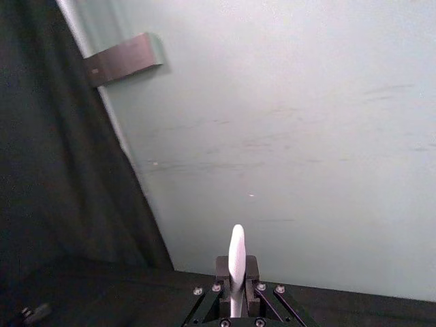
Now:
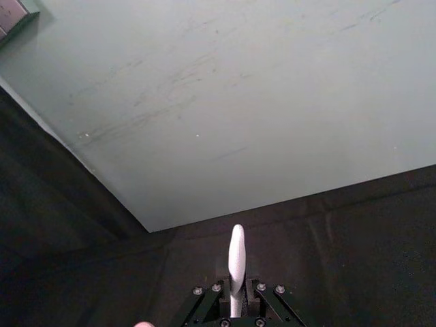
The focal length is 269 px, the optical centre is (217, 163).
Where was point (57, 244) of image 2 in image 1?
[94, 250]
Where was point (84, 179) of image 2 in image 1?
[138, 200]
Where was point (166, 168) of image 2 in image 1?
[212, 214]
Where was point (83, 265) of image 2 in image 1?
[122, 281]
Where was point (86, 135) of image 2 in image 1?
[154, 163]
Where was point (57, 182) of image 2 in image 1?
[115, 195]
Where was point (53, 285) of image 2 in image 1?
[91, 290]
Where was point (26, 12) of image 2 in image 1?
[154, 63]
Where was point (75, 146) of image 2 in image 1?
[141, 169]
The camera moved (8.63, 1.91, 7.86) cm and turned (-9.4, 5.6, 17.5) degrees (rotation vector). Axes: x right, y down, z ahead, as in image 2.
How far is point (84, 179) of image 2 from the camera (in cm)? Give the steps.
In image 1: (138, 200)
Lens distortion: small
Without the rotation = (138, 200) rotated by (9.4, -5.6, -17.5) degrees = (119, 183)
Disparity in x = 119 - 84 = 35 px
Pixels from centre = 119 - 217 = -98 px
Depth = (focal length * move right - pixels from centre * move ahead) / disparity = (269 * 8.63 - (-98) * 7.86) / 35 = (2321.47 - (-770.28)) / 35 = 3091.75 / 35 = 88.3 cm
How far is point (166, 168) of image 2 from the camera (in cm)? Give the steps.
In image 1: (212, 214)
Lens distortion: small
Without the rotation = (212, 214) rotated by (9.4, -5.6, -17.5) degrees = (195, 173)
Disparity in x = 195 - 166 = 29 px
Pixels from centre = 195 - 217 = -22 px
Depth = (focal length * move right - pixels from centre * move ahead) / disparity = (269 * 8.63 - (-22) * 7.86) / 29 = (2321.47 - (-172.92)) / 29 = 2494.39 / 29 = 86.0 cm
